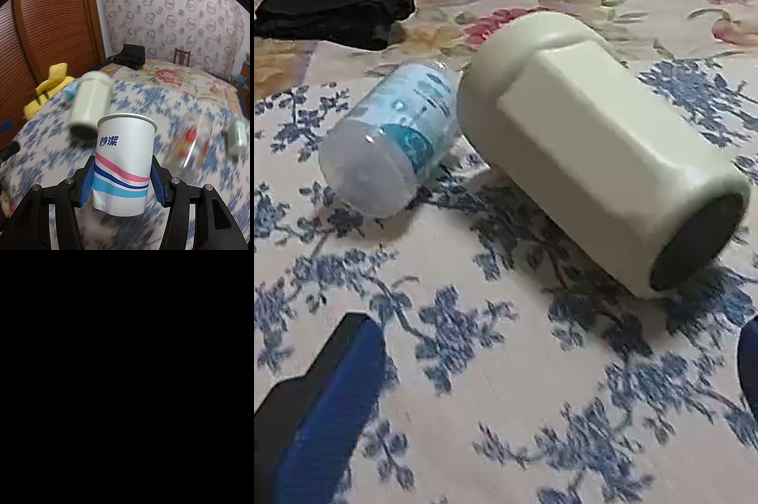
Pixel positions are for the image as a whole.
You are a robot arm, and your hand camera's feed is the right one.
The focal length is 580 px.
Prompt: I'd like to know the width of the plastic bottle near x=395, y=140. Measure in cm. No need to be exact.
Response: 5

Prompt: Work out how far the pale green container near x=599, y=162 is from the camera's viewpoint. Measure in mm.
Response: 233

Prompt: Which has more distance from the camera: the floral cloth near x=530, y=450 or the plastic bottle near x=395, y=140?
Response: plastic bottle

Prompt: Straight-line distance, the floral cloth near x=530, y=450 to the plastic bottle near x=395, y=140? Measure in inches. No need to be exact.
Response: 6

